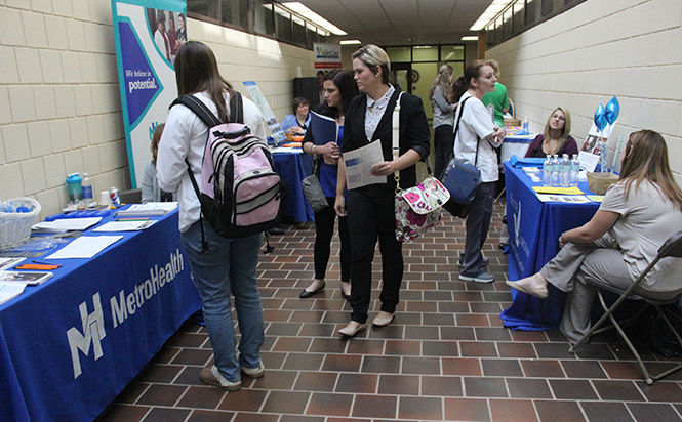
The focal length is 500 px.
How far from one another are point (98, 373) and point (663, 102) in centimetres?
343

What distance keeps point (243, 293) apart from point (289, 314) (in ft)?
2.82

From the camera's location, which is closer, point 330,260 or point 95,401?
point 95,401

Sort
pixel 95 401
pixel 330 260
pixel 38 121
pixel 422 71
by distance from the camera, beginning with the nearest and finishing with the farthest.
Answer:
1. pixel 95 401
2. pixel 38 121
3. pixel 330 260
4. pixel 422 71

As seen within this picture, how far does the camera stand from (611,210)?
246 centimetres

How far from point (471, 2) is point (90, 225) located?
7.90 m

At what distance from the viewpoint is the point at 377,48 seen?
265cm

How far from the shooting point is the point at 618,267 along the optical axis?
247 centimetres

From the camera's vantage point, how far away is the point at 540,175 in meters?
3.56

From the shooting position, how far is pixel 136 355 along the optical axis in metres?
2.47

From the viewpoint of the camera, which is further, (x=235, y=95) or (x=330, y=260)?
(x=330, y=260)

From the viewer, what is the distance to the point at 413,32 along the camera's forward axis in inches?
537

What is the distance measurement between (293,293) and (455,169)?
4.69 feet

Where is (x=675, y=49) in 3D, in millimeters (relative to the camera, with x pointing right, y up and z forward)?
(1949, 942, 2914)

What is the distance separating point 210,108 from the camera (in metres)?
2.16

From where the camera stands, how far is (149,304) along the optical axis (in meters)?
2.62

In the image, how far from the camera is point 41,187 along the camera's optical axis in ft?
9.41

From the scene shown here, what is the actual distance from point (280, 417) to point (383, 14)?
9119 millimetres

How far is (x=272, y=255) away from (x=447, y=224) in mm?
1965

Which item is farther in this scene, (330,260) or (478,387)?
(330,260)

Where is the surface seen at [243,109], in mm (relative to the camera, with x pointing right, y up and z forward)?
(-446, 467, 2289)

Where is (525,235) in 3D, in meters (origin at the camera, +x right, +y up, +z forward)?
(1.21, -0.16, 3.27)

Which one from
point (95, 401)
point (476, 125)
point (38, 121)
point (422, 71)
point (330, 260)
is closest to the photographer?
point (95, 401)
